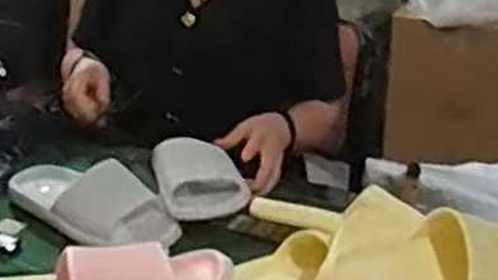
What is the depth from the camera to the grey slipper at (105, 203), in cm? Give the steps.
Edges: (10, 200), (162, 204)
Actual size parallel to the image plane ≈ 20.0 cm
Size in pixels = √((162 − 10)² + (204 − 200)²) = 152 px
Focal length ≈ 840 px
Depth = focal length × actual size ÷ size in pixels = 840 × 20.0 ÷ 152 = 110.5 cm
